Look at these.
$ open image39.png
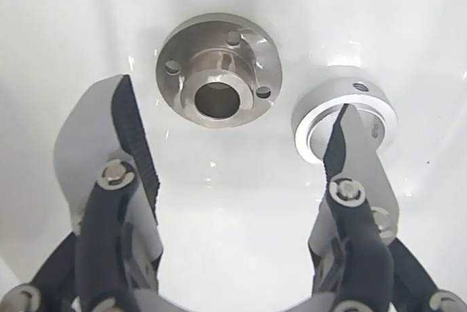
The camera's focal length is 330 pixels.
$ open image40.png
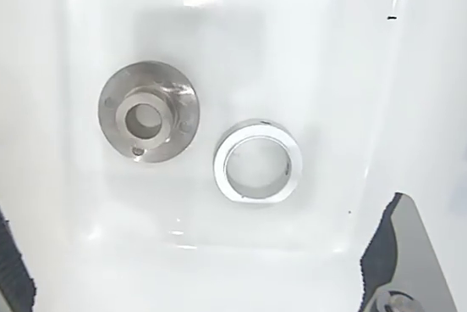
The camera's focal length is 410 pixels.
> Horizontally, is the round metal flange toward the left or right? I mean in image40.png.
Left
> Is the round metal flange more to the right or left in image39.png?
Right
